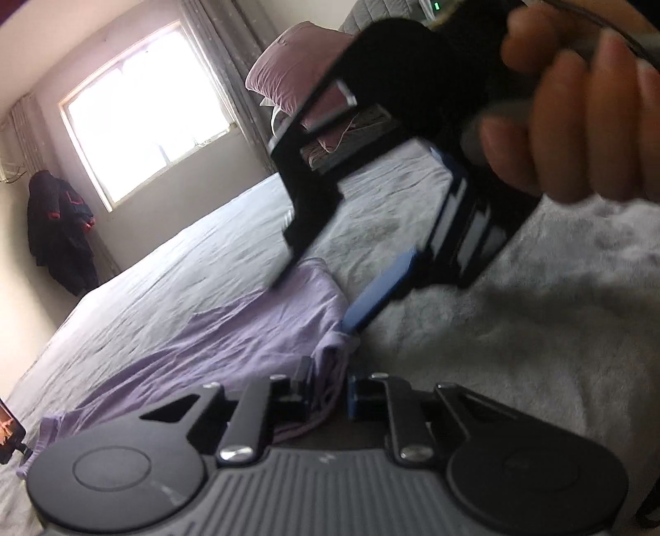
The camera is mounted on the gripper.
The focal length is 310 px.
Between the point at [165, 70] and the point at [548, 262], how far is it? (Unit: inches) 122.2 inches
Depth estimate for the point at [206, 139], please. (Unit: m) 2.344 metres
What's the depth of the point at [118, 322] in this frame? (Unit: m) 0.524 metres
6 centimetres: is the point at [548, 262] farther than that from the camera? Yes
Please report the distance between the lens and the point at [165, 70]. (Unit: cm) 195.6 centimetres
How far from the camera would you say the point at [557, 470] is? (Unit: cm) 4.4 centimetres
